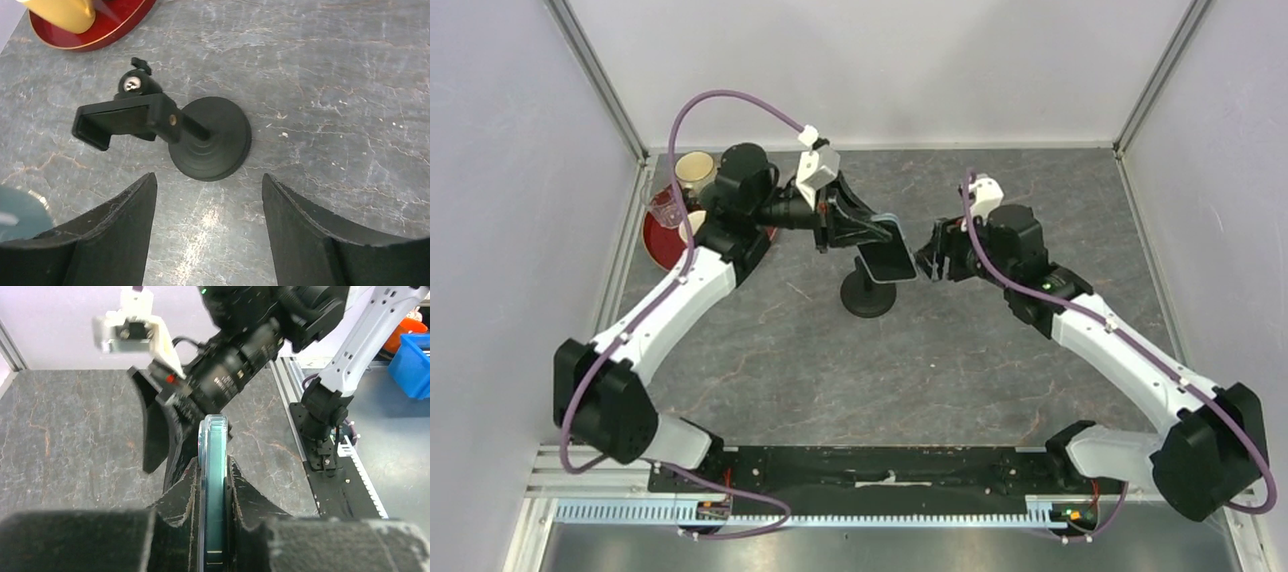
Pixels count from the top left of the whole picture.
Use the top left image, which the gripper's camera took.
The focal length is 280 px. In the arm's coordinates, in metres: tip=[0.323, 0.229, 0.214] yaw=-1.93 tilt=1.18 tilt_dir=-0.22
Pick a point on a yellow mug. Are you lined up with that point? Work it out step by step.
Yellow mug: pixel (56, 0)
Spot straight below the gripper: (266, 204)
Gap right in the picture ≈ -0.283 m
Gap up in the picture ≈ 0.306 m
Picture right, in the arm's axes = (cos(yaw), sin(yaw)) = (cos(-1.93), sin(-1.93)) = (-0.352, -0.936)
Picture up, in the arm's axes = (-sin(yaw), cos(yaw)) = (0.936, -0.352)
Move = gap right * picture right + gap up * picture up = -0.283 * (-0.352, -0.936) + 0.306 * (0.936, -0.352) = (0.386, 0.157) m
New position = tip + move = (0.323, 0.229) + (0.386, 0.157) = (0.709, 0.386) m
Length of the move = sqrt(0.386^2 + 0.157^2) = 0.417 m
Lined up (within 0.02 m)? 0.417 >= 0.02, so no
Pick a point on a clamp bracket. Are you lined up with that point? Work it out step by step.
Clamp bracket: pixel (117, 122)
Spot straight below the gripper: (266, 204)
Gap right in the picture ≈ -0.077 m
Gap up in the picture ≈ 0.049 m
Picture right, in the arm's axes = (cos(yaw), sin(yaw)) = (cos(-1.93), sin(-1.93)) = (-0.352, -0.936)
Picture up, in the arm's axes = (-sin(yaw), cos(yaw)) = (0.936, -0.352)
Move = gap right * picture right + gap up * picture up = -0.077 * (-0.352, -0.936) + 0.049 * (0.936, -0.352) = (0.073, 0.055) m
New position = tip + move = (0.323, 0.229) + (0.073, 0.055) = (0.396, 0.284) m
Length of the move = sqrt(0.073^2 + 0.055^2) = 0.091 m
Lined up (within 0.02 m)? 0.091 >= 0.02, so no
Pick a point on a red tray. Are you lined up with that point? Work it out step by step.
Red tray: pixel (121, 18)
Spot straight below the gripper: (266, 204)
Gap right in the picture ≈ -0.225 m
Gap up in the picture ≈ 0.319 m
Picture right, in the arm's axes = (cos(yaw), sin(yaw)) = (cos(-1.93), sin(-1.93)) = (-0.352, -0.936)
Picture up, in the arm's axes = (-sin(yaw), cos(yaw)) = (0.936, -0.352)
Move = gap right * picture right + gap up * picture up = -0.225 * (-0.352, -0.936) + 0.319 * (0.936, -0.352) = (0.378, 0.098) m
New position = tip + move = (0.323, 0.229) + (0.378, 0.098) = (0.701, 0.327) m
Length of the move = sqrt(0.378^2 + 0.098^2) = 0.390 m
Lined up (within 0.02 m)? 0.390 >= 0.02, so no
